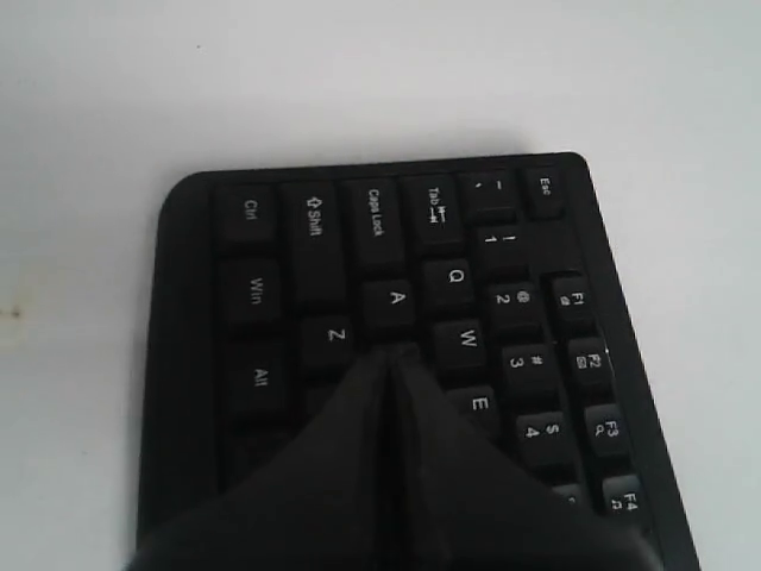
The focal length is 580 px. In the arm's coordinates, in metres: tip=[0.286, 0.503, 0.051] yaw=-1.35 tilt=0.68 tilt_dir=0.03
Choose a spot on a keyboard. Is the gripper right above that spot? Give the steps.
Keyboard: at (477, 261)
Where the gripper would land: (351, 432)
Gap right in the image ≈ 0.035 m
Gap up in the image ≈ 0.051 m
Image right, in the arm's axes = (cos(yaw), sin(yaw)) = (cos(-1.35), sin(-1.35)) = (0.219, -0.976)
Image up, in the arm's axes = (-sin(yaw), cos(yaw)) = (0.976, 0.219)
Move = gap right * image right + gap up * image up = 0.035 * (0.219, -0.976) + 0.051 * (0.976, 0.219) = (0.057, -0.023) m
New position = tip + move = (0.286, 0.503) + (0.057, -0.023) = (0.343, 0.480) m
Distance to move = sqrt(0.057^2 + (-0.023)^2) = 0.061 m
Lined up (within 0.02 m)? 0.061 >= 0.02, so no
